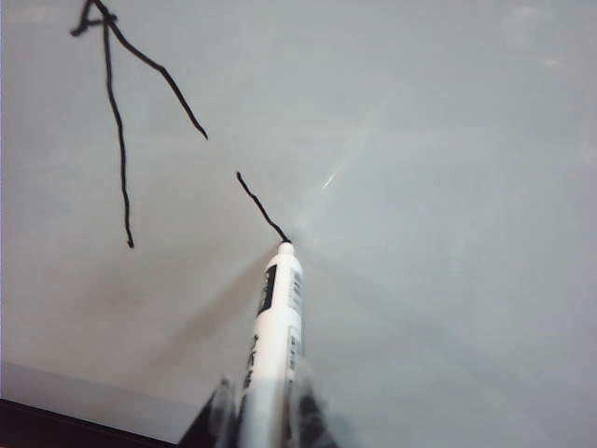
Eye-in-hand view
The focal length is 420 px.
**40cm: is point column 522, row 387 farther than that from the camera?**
nope

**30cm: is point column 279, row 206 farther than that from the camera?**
nope

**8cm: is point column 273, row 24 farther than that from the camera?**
yep

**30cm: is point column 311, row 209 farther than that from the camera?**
nope

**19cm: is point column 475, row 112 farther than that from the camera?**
nope

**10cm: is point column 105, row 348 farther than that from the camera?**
yep

